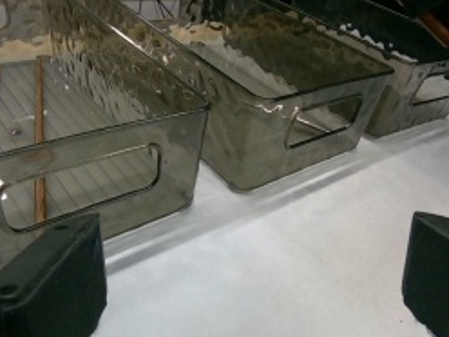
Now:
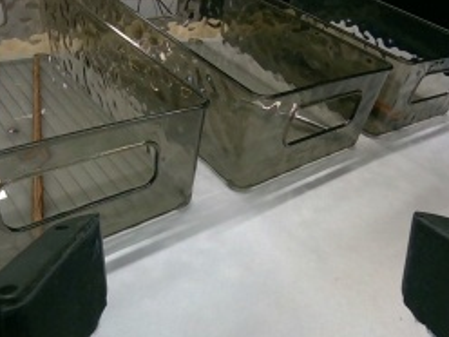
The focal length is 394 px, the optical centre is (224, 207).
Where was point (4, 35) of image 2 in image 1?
[7, 37]
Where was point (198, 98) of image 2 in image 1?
[200, 101]
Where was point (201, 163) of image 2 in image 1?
[203, 166]
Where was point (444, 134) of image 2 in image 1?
[444, 138]
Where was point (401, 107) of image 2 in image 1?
[402, 109]
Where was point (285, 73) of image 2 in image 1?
[286, 76]
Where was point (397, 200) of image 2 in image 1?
[397, 202]
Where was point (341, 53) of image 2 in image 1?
[342, 56]
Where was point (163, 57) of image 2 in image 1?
[166, 59]
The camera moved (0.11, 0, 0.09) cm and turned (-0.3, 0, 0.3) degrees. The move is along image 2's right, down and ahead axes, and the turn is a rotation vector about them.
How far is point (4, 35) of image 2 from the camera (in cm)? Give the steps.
In image 1: (7, 37)
Lens distortion: small
Without the rotation = (7, 37) rotated by (0.3, 0, -0.3) degrees = (6, 36)
Disparity in x = 6 - 4 = 2 px, too small to triangulate
Depth by eye ≈ 36.3 cm
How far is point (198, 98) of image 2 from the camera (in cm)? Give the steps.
In image 1: (200, 101)
Lens distortion: small
Without the rotation = (200, 101) rotated by (0.3, 0, -0.3) degrees = (199, 99)
Disparity in x = 199 - 198 = 1 px, too small to triangulate
Depth by eye ≈ 22.4 cm
